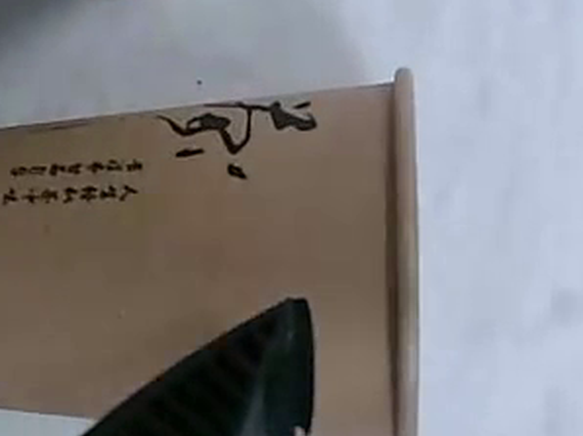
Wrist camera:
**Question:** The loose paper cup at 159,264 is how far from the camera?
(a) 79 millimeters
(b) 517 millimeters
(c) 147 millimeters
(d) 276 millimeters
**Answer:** c

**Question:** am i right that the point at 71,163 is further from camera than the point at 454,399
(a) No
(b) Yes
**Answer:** a

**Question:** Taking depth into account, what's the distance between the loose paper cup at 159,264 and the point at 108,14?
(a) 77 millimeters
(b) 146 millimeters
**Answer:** a

